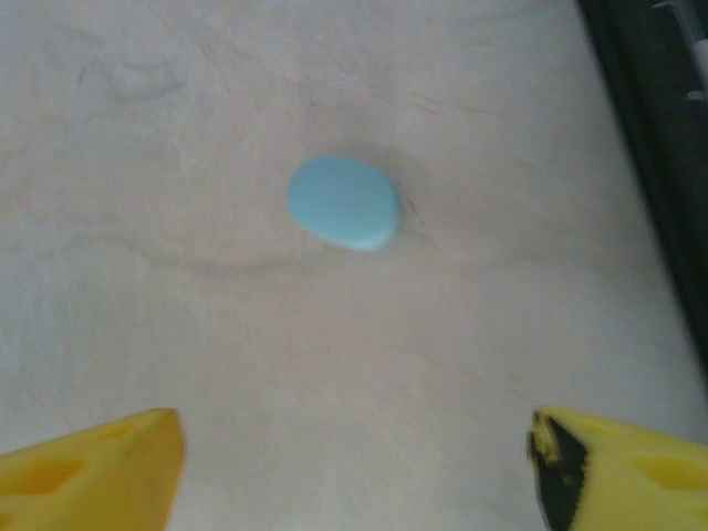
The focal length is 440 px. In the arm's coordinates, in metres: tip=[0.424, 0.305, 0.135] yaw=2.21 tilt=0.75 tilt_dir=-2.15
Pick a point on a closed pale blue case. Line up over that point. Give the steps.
Closed pale blue case: pixel (344, 201)
Spot straight below the gripper: (434, 398)
Gap right in the image ≈ -0.034 m
Gap up in the image ≈ 0.094 m
Image right, in the arm's axes = (cos(yaw), sin(yaw)) = (cos(2.21), sin(2.21)) = (-0.597, 0.803)
Image up, in the arm's axes = (-sin(yaw), cos(yaw)) = (-0.803, -0.597)
Move = gap right × image right + gap up × image up = -0.034 × (-0.597, 0.803) + 0.094 × (-0.803, -0.597) = (-0.055, -0.083) m
Goal = tip + move = (0.424, 0.305) + (-0.055, -0.083) = (0.369, 0.222) m
Length of the move = √((-0.055)² + (-0.083)²) = 0.100 m
Lined up before the move (within 0.02 m)? 0.100 ≥ 0.02, so no
